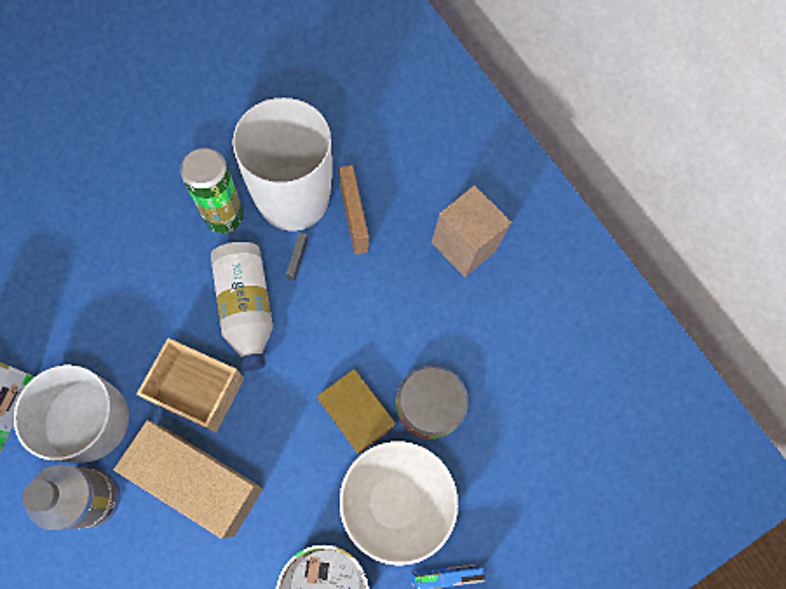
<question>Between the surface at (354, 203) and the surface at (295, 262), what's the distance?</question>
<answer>4.2 inches</answer>
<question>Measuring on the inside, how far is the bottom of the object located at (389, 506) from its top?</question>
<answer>2.6 inches</answer>
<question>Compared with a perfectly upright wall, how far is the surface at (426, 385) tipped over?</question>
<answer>90 degrees</answer>
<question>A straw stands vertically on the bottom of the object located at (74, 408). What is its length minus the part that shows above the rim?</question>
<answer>2.6 inches</answer>
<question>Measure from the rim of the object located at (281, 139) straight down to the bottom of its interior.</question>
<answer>5.5 inches</answer>
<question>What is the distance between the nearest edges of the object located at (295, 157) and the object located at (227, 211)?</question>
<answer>0.5 inches</answer>
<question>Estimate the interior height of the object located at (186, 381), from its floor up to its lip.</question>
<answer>2.0 inches</answer>
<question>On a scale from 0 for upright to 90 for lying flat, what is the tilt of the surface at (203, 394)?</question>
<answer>90 degrees</answer>
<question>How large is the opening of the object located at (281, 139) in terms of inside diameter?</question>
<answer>4.3 inches</answer>
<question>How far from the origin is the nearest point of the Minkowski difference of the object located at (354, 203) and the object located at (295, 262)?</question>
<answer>2.2 inches</answer>
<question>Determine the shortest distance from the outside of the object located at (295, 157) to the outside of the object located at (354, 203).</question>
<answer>0.5 inches</answer>
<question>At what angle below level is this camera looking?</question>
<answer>71 degrees</answer>
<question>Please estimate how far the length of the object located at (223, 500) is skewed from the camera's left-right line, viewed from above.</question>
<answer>29 degrees</answer>
